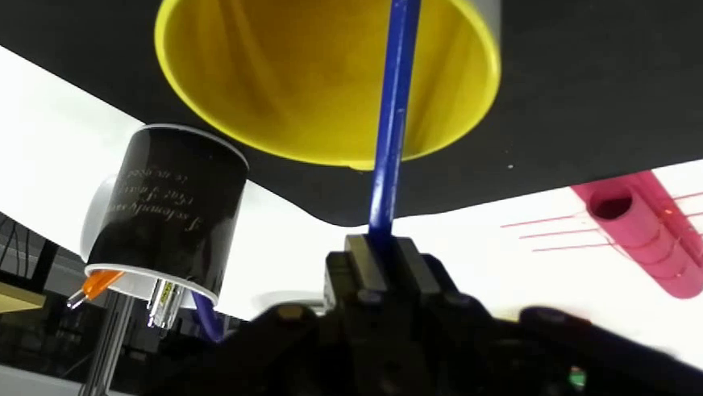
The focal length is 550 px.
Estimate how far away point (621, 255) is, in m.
0.424
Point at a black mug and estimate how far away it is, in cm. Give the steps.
Position in the image: (168, 231)
Opposite edges: (153, 278), (189, 127)
Apparent size = √((189 - 153)² + (278 - 127)²) = 155 px
Actual size ≈ 10.2 cm
Depth = focal length × actual size / apparent size = 550 × 10.2 / 155 = 36.2 cm
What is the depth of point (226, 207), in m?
0.364
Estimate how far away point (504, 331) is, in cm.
11.2
